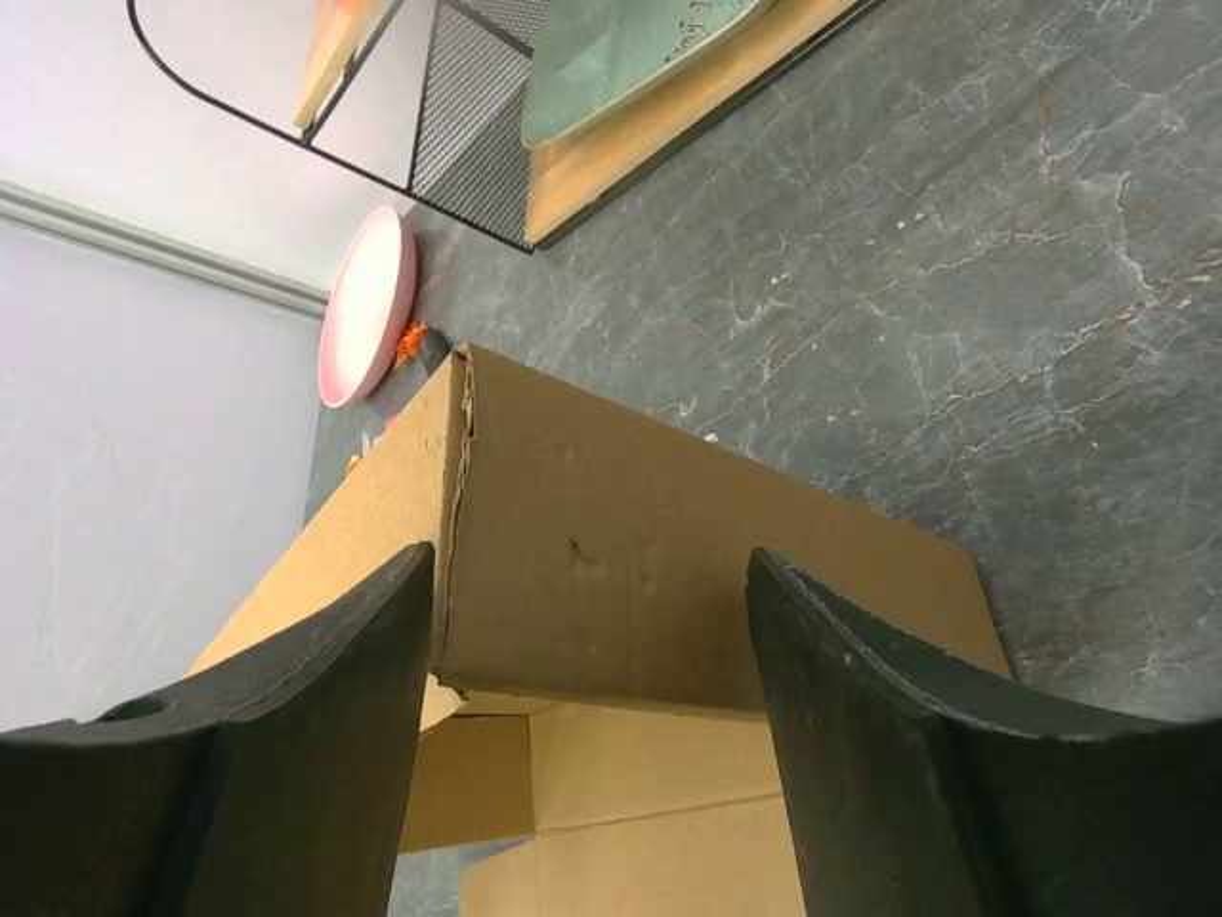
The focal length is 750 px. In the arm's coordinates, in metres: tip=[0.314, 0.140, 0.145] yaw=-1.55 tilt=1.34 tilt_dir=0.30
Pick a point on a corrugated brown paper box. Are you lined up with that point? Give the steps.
Corrugated brown paper box: pixel (592, 530)
Where the gripper would land if it went straight down: (598, 564)
Offset right in the image ≈ 0.006 m
Offset up in the image ≈ 0.005 m
Image right, in the arm's axes = (cos(yaw), sin(yaw)) = (cos(-1.55), sin(-1.55)) = (0.021, -1.000)
Image up, in the arm's axes = (-sin(yaw), cos(yaw)) = (1.000, 0.021)
Move = offset right × image right + offset up × image up = 0.006 × (0.021, -1.000) + 0.005 × (1.000, 0.021) = (0.005, -0.006) m
Target = tip + move = (0.314, 0.140) + (0.005, -0.006) = (0.319, 0.134) m
Length of the move = √(0.005² + (-0.006)²) = 0.008 m
Lined up (within 0.02 m)? 0.008 < 0.02, so yes
